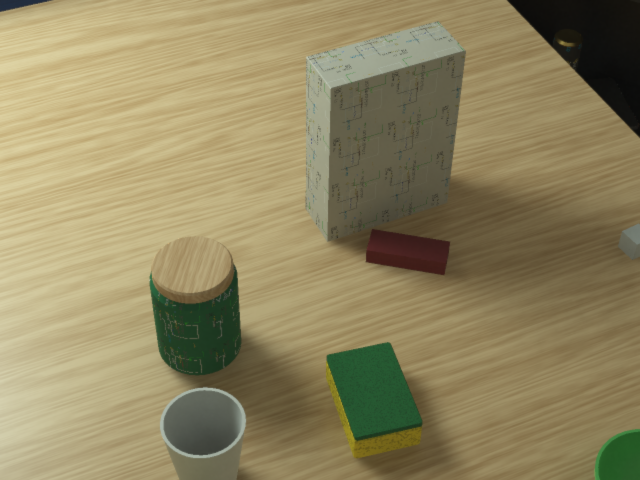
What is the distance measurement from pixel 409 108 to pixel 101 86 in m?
0.486

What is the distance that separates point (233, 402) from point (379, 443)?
153 mm

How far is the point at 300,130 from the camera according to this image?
1462 millimetres

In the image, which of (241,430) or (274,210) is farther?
(274,210)

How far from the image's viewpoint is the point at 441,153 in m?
1.305

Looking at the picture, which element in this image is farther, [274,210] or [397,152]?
[274,210]

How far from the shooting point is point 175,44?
1.589 m

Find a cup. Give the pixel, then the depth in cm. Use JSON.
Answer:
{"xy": [204, 434], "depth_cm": 109.7}

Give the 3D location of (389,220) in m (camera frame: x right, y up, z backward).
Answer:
(0.082, 0.023, -1.344)

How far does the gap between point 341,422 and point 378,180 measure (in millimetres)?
292

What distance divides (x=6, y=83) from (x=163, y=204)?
32.6 centimetres

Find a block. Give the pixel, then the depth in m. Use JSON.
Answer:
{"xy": [631, 241], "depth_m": 1.296}

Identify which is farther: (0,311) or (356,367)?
(0,311)

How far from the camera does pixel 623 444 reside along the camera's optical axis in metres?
1.095

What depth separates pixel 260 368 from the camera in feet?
3.909

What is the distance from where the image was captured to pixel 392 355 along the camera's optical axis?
115.9 centimetres

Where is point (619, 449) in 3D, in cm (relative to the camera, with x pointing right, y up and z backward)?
(28.7, -20.0, -109.6)

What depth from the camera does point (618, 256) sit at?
1.311 metres

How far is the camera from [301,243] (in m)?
1.320
